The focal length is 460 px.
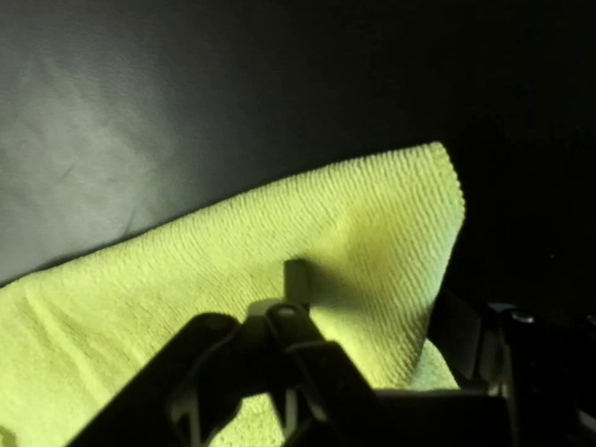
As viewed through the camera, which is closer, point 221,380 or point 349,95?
point 221,380

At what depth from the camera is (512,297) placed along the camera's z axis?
0.166 meters

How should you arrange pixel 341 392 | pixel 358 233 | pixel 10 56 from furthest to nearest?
pixel 10 56 → pixel 358 233 → pixel 341 392

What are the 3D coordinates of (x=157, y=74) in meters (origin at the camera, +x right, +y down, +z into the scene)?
(-0.052, -0.055, 0.165)

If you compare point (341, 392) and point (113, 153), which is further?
point (113, 153)

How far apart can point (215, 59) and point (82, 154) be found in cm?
7.0

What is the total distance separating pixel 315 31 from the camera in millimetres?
149

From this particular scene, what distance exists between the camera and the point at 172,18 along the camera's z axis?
0.517 feet

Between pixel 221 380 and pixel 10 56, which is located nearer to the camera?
pixel 221 380

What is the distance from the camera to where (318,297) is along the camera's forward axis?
169 mm

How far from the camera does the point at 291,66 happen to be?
15.5 cm

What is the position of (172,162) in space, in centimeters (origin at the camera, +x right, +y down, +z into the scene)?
(-4.9, -2.4, 17.6)

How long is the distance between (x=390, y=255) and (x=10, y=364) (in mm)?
196

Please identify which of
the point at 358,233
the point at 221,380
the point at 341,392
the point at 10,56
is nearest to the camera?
the point at 341,392

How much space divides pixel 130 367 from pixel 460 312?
149mm

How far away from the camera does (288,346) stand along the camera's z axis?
0.353 feet

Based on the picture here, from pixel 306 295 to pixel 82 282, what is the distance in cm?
10.0

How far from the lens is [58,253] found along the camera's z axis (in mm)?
204

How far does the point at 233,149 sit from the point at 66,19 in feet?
0.256

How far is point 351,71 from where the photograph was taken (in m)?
0.151

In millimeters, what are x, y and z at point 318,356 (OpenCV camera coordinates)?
(4, 29, 98)

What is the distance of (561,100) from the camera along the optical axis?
0.141 metres

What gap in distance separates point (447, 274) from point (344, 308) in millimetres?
40
